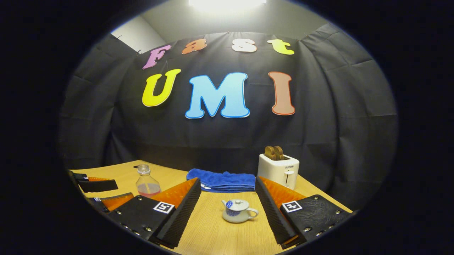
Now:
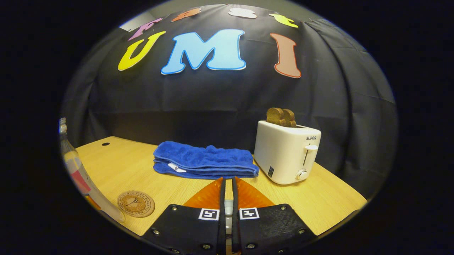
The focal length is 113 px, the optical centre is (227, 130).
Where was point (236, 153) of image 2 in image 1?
[244, 176]
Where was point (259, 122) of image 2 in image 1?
[260, 155]
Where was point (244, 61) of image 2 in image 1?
[248, 108]
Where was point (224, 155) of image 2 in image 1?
[236, 178]
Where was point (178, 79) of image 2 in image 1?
[199, 122]
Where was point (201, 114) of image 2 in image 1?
[218, 149]
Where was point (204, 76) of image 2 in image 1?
[219, 122]
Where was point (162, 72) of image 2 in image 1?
[186, 116]
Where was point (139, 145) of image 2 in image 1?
[168, 170]
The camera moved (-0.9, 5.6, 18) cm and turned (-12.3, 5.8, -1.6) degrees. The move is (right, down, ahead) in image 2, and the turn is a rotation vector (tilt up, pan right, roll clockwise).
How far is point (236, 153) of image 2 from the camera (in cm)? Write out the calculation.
Same point in image 1: (244, 176)
Lens distortion: too large to triangulate
Depth by eye ≈ 39.5 cm
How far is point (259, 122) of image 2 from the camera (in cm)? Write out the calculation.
Same point in image 1: (260, 155)
Lens distortion: too large to triangulate
Depth by eye ≈ 37.6 cm
